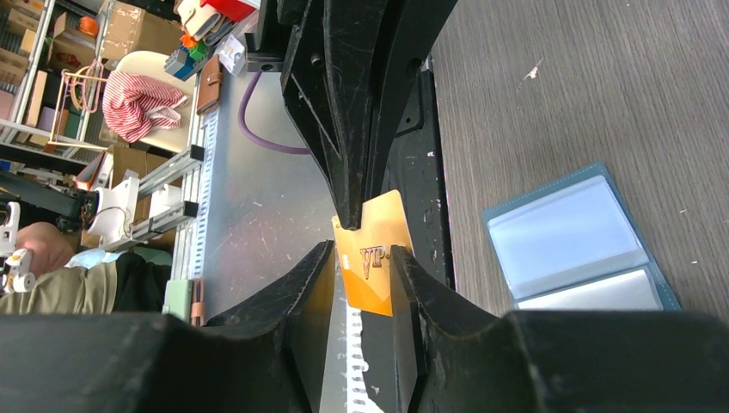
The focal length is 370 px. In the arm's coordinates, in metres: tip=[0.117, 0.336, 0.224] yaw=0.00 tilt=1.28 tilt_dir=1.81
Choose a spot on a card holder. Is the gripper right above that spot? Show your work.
Card holder: at (576, 241)
Where the gripper would land: (516, 290)
Offset right in the image ≈ 0.050 m
Offset up in the image ≈ 0.032 m
Image right, in the arm's axes = (cos(yaw), sin(yaw)) = (cos(0.00), sin(0.00)) = (1.000, 0.000)
Image up, in the arm's axes = (-sin(yaw), cos(yaw)) = (0.000, 1.000)
Move = offset right · image right + offset up · image up = 0.050 · (1.000, 0.000) + 0.032 · (0.000, 1.000) = (0.050, 0.032) m
New position = tip + move = (0.117, 0.336) + (0.050, 0.032) = (0.167, 0.368) m
Length of the move = √(0.050² + 0.032²) = 0.059 m
Lined up (within 0.02 m)? 0.059 ≥ 0.02, so no
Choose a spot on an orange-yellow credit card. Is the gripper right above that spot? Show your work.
Orange-yellow credit card: at (371, 267)
Where the gripper would land: (516, 290)
Offset right in the image ≈ -0.015 m
Offset up in the image ≈ -0.002 m
Image right, in the arm's axes = (cos(yaw), sin(yaw)) = (cos(0.00), sin(0.00)) = (1.000, 0.000)
Image up, in the arm's axes = (-sin(yaw), cos(yaw)) = (0.000, 1.000)
Move = offset right · image right + offset up · image up = -0.015 · (1.000, 0.000) + (-0.002) · (0.000, 1.000) = (-0.015, -0.002) m
New position = tip + move = (0.117, 0.336) + (-0.015, -0.002) = (0.102, 0.334) m
Length of the move = √((-0.015)² + (-0.002)²) = 0.015 m
Lined up (within 0.02 m)? 0.015 < 0.02, so yes
